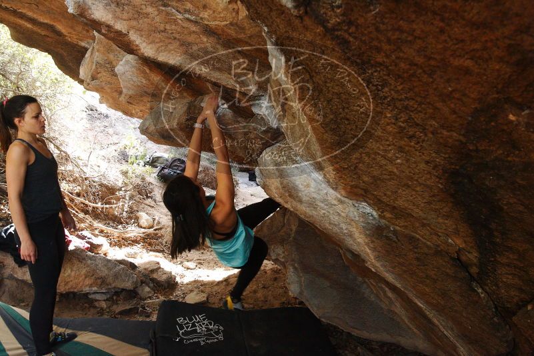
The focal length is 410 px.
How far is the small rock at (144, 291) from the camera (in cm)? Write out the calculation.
Opposite edges: (139, 285), (149, 297)
True span ~ 14.5 cm
Span in the image = sqrt((149 - 139)**2 + (297 - 285)**2) = 16 px
Depth = focal length * true span / span in the image = 410 * 14.5 / 16 = 371.6 cm
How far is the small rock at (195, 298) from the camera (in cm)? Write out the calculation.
Opposite edges: (184, 298), (207, 298)
True span ~ 21.5 cm
Span in the image = 207 - 184 = 23 px
Depth = focal length * true span / span in the image = 410 * 21.5 / 23 = 383.3 cm
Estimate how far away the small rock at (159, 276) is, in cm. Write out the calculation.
Opposite edges: (143, 262), (174, 288)
True span ~ 41.8 cm
Span in the image = sqrt((174 - 143)**2 + (288 - 262)**2) = 40 px
Depth = focal length * true span / span in the image = 410 * 41.8 / 40 = 428.4 cm
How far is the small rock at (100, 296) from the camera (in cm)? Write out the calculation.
Opposite edges: (87, 295), (113, 294)
True span ~ 23.4 cm
Span in the image = sqrt((113 - 87)**2 + (295 - 294)**2) = 26 px
Depth = focal length * true span / span in the image = 410 * 23.4 / 26 = 369.0 cm
